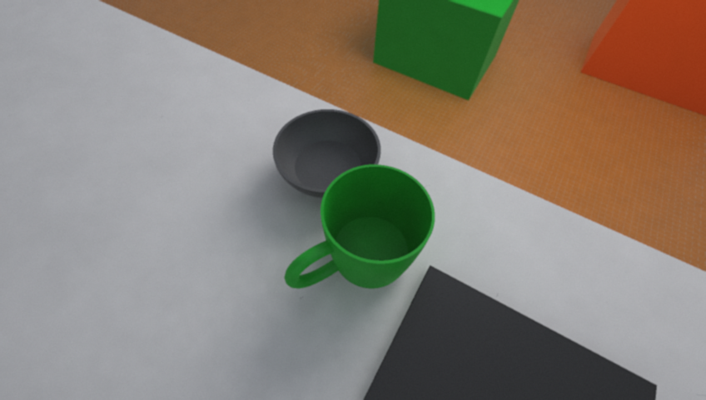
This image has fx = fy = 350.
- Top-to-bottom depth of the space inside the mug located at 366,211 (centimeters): 6.5 centimetres
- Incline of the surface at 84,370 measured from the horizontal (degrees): 0 degrees
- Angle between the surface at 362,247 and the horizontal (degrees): 0 degrees
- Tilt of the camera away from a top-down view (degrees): 32 degrees
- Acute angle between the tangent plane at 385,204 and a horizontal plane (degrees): 83 degrees
